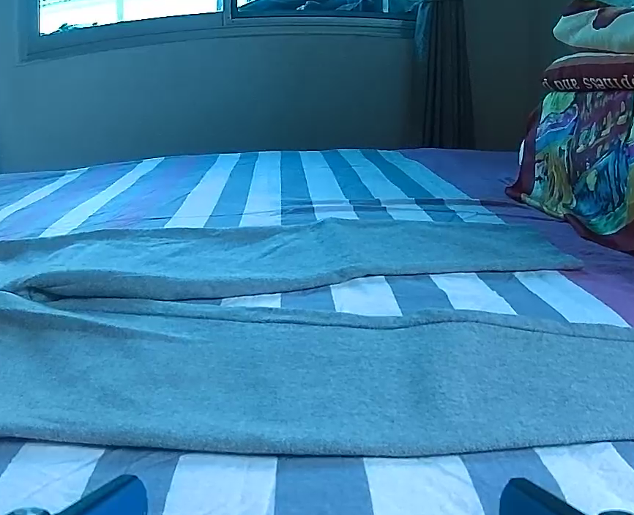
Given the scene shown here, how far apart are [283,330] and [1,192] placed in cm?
100.5

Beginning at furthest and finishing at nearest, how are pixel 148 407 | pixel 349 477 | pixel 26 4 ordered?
pixel 26 4 → pixel 148 407 → pixel 349 477

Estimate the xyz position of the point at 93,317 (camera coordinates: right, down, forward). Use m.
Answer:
(-0.174, 0.042, 0.397)

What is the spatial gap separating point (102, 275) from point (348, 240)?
267mm

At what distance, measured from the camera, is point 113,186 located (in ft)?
3.429

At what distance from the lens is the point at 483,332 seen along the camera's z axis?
391 millimetres

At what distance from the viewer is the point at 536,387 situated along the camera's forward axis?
326 millimetres

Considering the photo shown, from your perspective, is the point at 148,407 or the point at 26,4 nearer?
the point at 148,407

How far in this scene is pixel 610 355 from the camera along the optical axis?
36.6 centimetres

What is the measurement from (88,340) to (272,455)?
0.612 feet

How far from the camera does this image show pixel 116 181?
3.574 ft

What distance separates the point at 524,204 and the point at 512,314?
1.610 ft

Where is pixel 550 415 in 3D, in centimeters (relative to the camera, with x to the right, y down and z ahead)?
(14.2, 9.2, 29.9)

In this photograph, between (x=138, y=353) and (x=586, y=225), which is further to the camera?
(x=586, y=225)

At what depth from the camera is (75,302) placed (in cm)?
46.4

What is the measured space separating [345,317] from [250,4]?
1.970 metres

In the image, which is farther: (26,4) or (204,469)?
(26,4)

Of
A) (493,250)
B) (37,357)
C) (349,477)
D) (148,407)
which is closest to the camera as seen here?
(349,477)

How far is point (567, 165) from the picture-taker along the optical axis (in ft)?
2.650

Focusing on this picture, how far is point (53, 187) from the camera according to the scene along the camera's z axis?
1.099 meters

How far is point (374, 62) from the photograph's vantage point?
6.498 ft

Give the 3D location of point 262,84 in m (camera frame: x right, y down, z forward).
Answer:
(-0.202, -0.645, 1.948)

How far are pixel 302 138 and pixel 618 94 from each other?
1400mm
